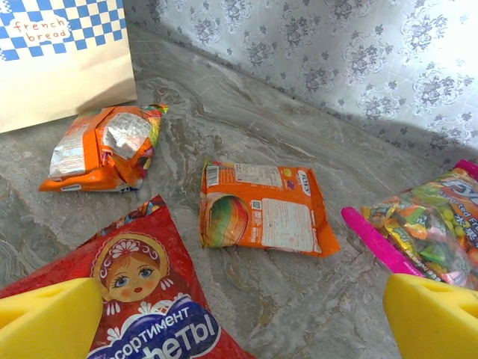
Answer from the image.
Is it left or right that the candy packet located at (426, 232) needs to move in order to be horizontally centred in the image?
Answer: left
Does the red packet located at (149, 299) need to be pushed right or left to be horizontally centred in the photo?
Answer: right
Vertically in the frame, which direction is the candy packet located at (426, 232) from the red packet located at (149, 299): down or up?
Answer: up
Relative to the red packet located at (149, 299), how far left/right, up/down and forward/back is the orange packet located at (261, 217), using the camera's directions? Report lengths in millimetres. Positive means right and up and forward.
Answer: +100, +58, +87
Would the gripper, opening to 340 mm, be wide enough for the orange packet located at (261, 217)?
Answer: yep
